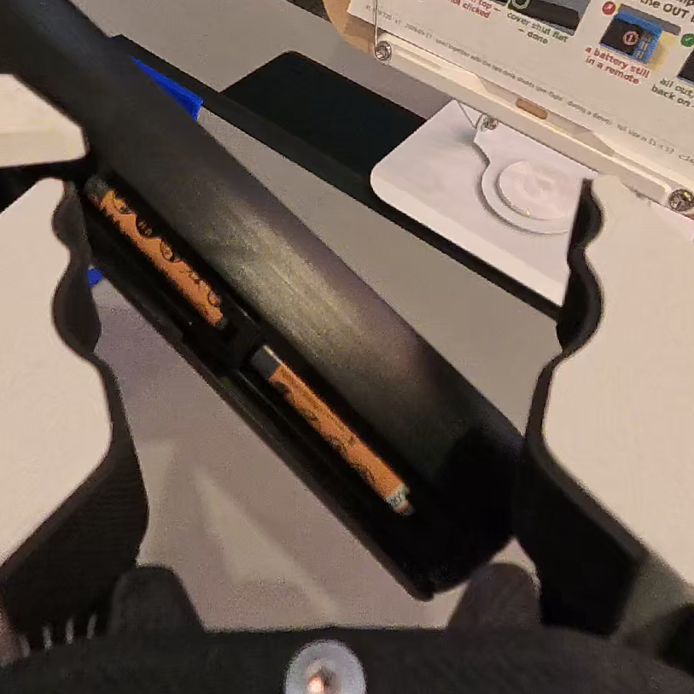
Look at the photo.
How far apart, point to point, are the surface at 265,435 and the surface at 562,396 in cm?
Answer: 8.1 cm
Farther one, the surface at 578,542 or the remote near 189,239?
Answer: the remote near 189,239
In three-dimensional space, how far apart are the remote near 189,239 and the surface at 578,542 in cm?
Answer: 8.9 cm
